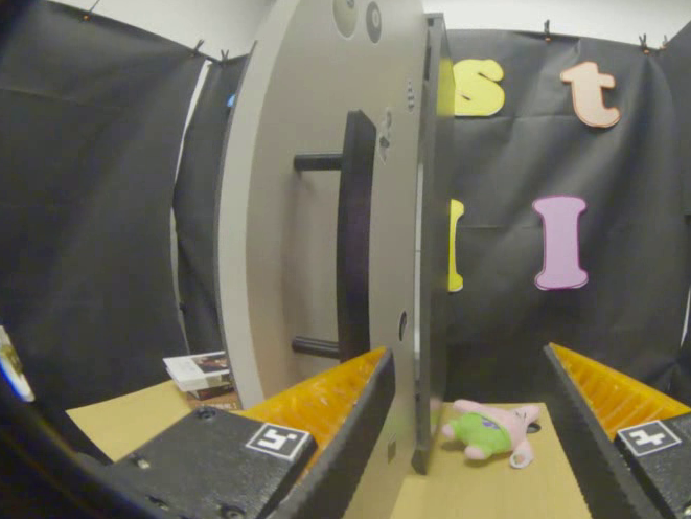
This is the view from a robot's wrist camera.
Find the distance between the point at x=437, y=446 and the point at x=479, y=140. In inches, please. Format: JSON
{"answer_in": 37.7}
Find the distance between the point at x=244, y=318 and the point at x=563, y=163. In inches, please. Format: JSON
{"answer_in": 39.1}
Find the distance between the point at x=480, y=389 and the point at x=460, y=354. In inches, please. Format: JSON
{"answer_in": 6.4}
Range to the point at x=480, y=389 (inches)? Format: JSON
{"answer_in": 36.9}
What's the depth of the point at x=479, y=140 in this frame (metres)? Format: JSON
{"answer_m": 0.883}
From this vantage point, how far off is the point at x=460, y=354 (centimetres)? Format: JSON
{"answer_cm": 94.8}
